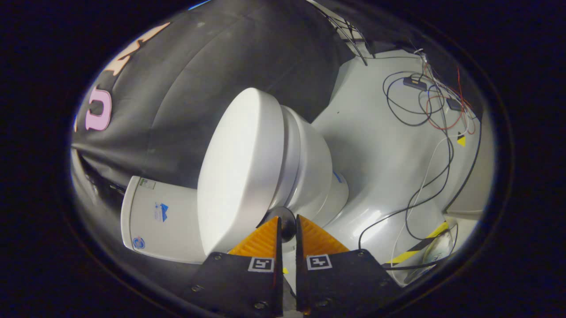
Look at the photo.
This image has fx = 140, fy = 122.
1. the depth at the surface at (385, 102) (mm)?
443mm
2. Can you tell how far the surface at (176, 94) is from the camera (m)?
0.375m
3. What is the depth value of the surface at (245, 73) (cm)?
43.0cm
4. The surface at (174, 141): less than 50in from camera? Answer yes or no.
yes
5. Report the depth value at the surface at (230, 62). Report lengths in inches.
14.6in
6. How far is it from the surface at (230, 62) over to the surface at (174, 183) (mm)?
803mm
